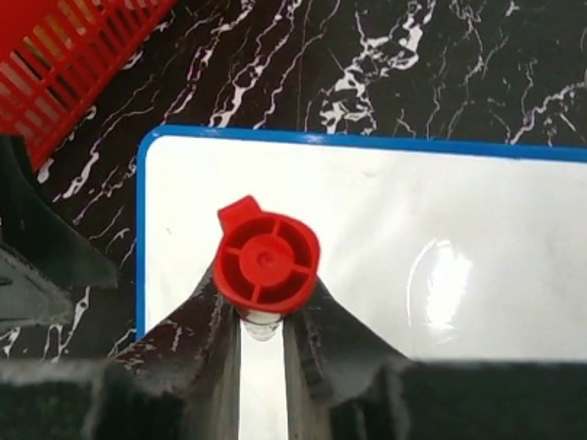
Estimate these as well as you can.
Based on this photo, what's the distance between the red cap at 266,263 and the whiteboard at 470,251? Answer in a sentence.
The real-world distance between the red cap at 266,263 and the whiteboard at 470,251 is approximately 6.7 inches.
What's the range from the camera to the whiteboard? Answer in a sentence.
The whiteboard sits 9.5 inches from the camera.
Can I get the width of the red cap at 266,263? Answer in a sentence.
The breadth of the red cap at 266,263 is about 0.6 inches.
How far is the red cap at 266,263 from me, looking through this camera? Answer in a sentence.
The range from the camera to the red cap at 266,263 is 3.7 inches.
